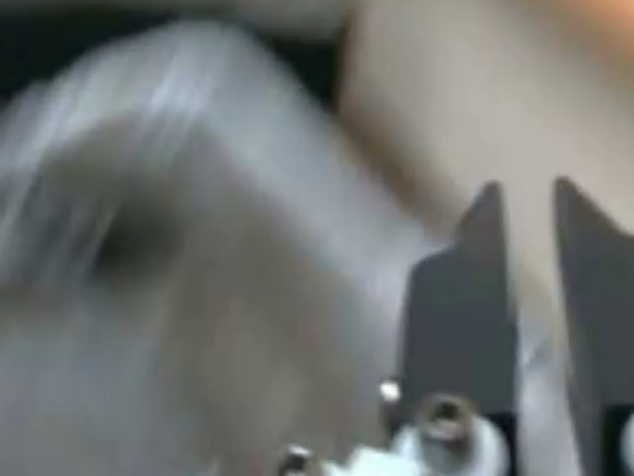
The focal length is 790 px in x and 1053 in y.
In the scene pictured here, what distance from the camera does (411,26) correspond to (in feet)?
1.738

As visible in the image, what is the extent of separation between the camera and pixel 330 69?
70.8cm

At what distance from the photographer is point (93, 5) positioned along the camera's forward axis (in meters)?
0.583

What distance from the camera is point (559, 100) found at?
16.53 inches

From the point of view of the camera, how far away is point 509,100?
0.456 m
